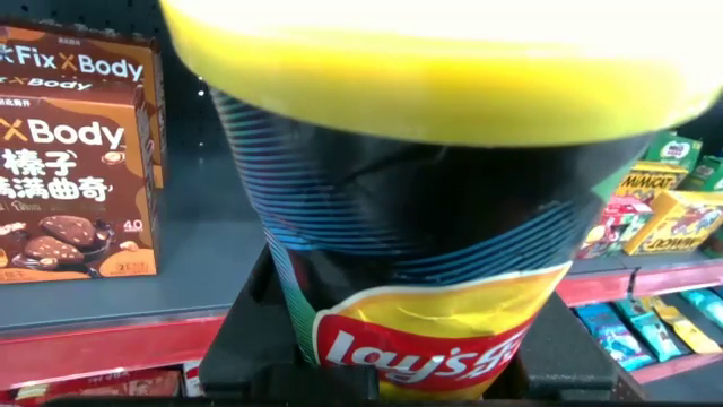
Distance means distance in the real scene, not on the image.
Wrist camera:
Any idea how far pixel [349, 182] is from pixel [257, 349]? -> 50mm
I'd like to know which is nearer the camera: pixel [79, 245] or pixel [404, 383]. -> pixel [404, 383]
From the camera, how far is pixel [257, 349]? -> 77mm
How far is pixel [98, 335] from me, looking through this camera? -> 299mm
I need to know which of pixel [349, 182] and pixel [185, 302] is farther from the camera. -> pixel [185, 302]
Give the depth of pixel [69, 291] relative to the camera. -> 317mm
